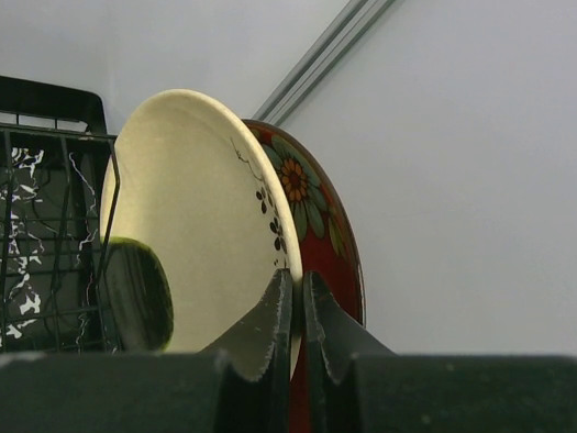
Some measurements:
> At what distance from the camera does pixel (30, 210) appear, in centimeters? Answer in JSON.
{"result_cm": 43.8}
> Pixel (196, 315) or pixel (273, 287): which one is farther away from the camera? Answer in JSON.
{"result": "pixel (196, 315)"}
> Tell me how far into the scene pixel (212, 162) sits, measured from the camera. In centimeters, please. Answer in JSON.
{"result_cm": 18.8}
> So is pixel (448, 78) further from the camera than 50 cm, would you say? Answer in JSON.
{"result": false}
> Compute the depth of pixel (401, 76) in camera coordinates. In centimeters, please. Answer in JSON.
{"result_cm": 42.3}
